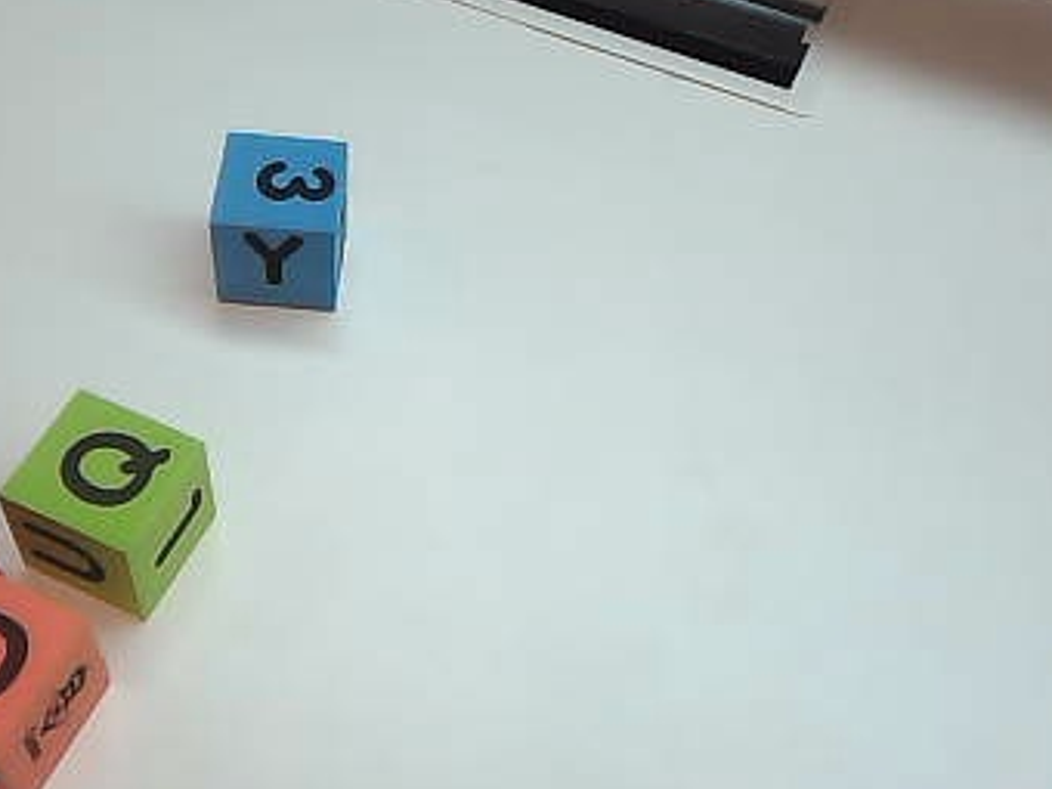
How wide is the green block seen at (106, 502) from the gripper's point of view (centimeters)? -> Approximately 6.9 cm.
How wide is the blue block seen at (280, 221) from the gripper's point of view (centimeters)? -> Approximately 5.3 cm.
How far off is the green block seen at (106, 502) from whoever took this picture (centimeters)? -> 47.3 cm.
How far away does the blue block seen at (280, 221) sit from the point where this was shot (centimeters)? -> I'd estimate 55.1 cm.
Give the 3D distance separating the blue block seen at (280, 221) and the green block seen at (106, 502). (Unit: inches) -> They're about 5.5 in apart.
